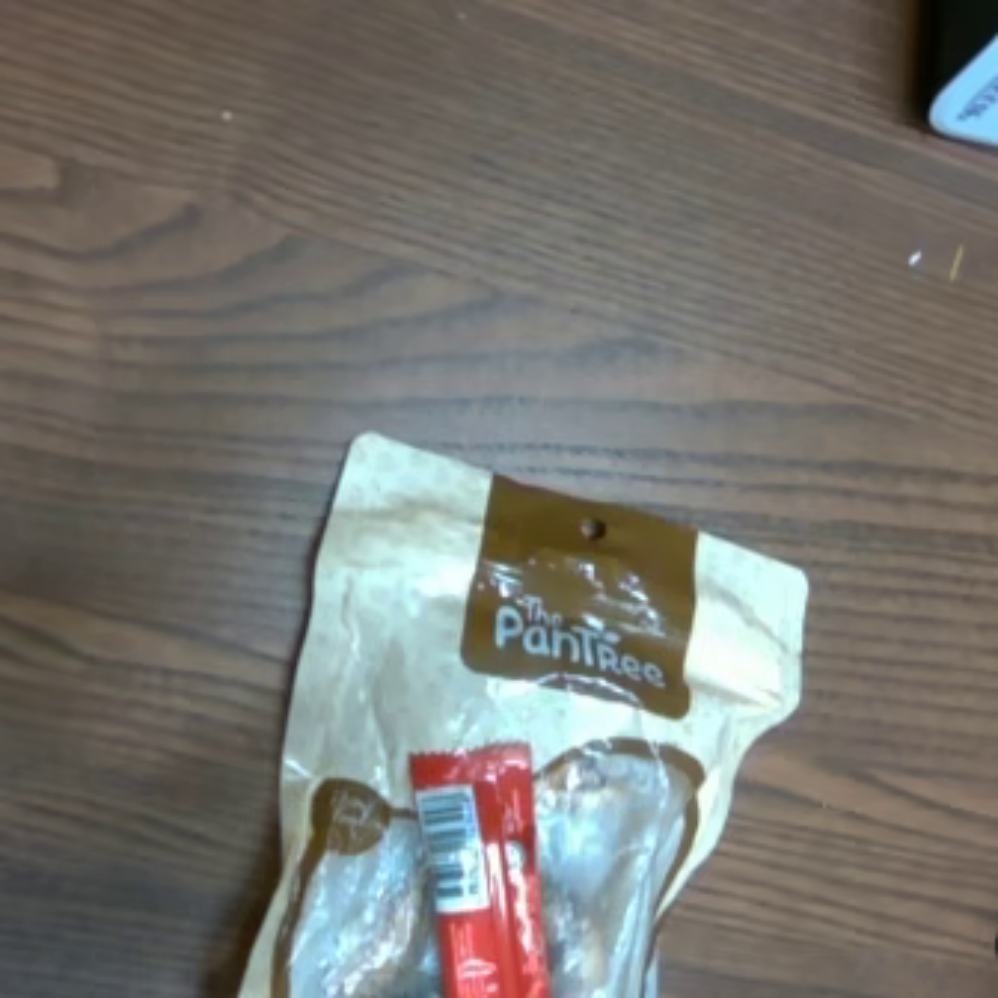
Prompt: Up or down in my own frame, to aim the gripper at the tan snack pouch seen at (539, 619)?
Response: Go down.

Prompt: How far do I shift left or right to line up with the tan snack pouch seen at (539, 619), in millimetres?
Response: I'd say 17 millimetres to the right.

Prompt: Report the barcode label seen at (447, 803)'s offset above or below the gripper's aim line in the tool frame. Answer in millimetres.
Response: It's 109 millimetres down.

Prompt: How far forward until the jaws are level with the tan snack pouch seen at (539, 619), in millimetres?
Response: Still 168 millimetres.

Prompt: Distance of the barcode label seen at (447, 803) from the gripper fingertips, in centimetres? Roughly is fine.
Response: About 17 centimetres.

